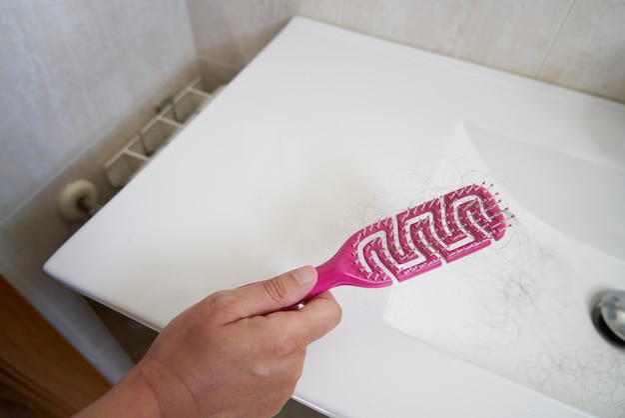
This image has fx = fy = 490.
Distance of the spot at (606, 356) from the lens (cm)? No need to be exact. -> 44 cm.
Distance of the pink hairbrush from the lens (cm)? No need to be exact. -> 38 cm.
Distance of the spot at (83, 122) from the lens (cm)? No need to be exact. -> 54 cm.
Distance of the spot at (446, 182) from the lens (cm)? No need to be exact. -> 46 cm.
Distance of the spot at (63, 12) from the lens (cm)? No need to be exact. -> 47 cm.
